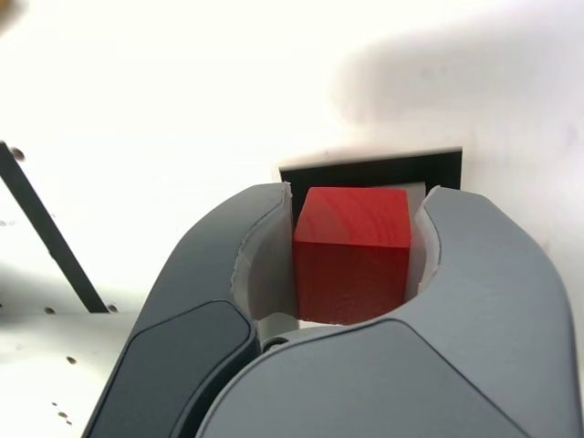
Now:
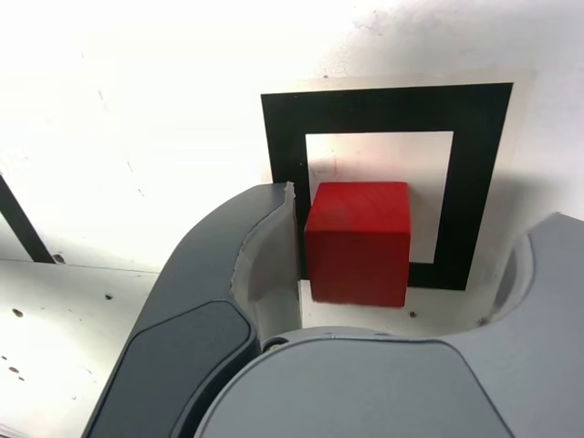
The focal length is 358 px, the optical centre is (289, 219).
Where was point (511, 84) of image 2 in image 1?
[460, 152]
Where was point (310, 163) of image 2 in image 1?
hidden
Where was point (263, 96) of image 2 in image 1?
[282, 172]
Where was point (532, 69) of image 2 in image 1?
[473, 141]
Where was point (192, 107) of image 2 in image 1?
[227, 183]
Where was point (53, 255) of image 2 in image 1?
[107, 306]
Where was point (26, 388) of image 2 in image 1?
[73, 431]
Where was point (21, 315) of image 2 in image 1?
[74, 362]
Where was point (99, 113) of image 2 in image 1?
[154, 192]
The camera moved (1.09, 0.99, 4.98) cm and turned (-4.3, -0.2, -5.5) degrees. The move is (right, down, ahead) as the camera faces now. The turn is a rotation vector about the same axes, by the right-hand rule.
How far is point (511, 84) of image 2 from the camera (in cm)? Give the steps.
Same point in image 1: (460, 152)
Lens distortion: small
Corrected for the turn = (460, 152) rotated by (4.3, 0.2, 5.5) degrees = (471, 141)
Parallax in y = 141 - 84 = 57 px
Pixels from centre = 141 - 219 = -78 px
Depth = (focal length · move down - pixels from centre · move ahead) / parallax = (358 · 0.99 - (-78) · 4.98) / 57 = (354.42 - (-388.44)) / 57 = 742.86 / 57 = 13.0 cm
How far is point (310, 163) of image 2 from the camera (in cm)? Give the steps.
Same point in image 1: hidden, so can't triangulate
Depth by eye ≈ 16.5 cm
